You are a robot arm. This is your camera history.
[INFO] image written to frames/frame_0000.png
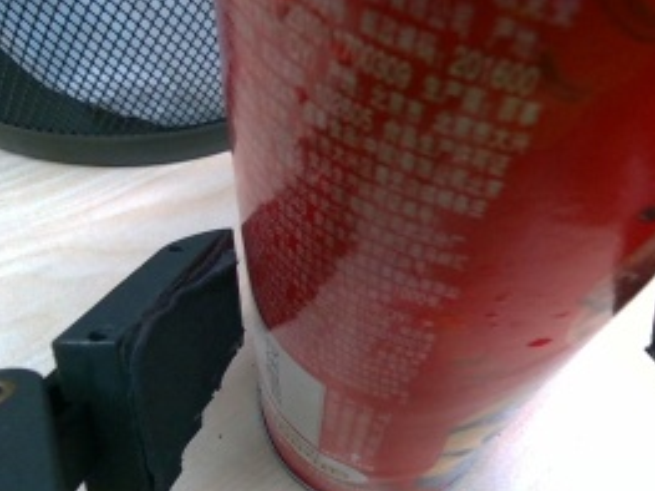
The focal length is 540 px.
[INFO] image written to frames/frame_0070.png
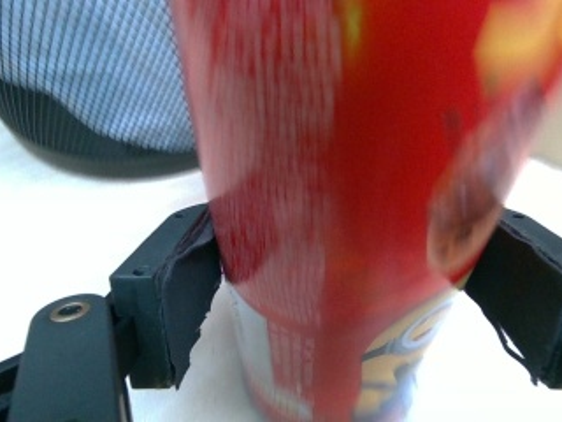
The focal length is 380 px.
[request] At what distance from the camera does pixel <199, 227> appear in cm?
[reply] 9.1 centimetres.
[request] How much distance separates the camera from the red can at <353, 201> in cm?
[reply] 6.6 centimetres.
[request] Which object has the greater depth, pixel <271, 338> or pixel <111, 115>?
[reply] Pixel <111, 115>.
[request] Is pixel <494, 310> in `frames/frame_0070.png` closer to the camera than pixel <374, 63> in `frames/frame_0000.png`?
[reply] No.
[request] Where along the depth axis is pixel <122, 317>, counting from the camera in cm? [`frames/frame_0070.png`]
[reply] 7.2 centimetres.
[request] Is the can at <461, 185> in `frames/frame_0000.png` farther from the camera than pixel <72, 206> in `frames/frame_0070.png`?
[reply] No.
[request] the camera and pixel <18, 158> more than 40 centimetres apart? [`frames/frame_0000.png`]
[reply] No.
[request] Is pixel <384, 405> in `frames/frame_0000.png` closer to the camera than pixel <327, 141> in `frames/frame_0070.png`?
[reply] No.
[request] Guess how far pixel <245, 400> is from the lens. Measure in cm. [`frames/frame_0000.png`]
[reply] 16.9 centimetres.
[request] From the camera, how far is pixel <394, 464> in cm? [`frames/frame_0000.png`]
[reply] 11.3 centimetres.
